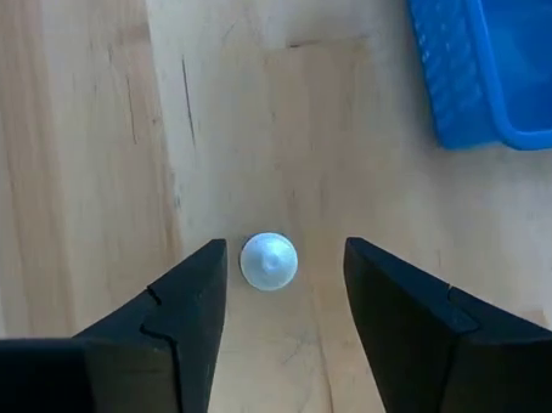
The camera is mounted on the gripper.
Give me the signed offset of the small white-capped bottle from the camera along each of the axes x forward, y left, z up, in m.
(0.117, -0.003, -0.020)
